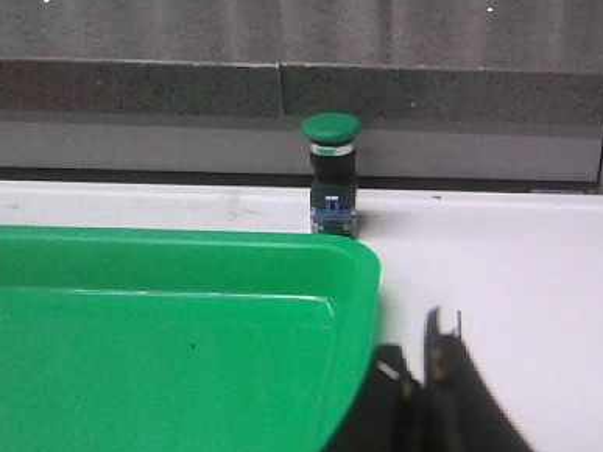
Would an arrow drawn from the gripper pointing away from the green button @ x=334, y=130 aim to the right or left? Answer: Right
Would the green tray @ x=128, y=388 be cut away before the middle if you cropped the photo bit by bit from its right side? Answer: No
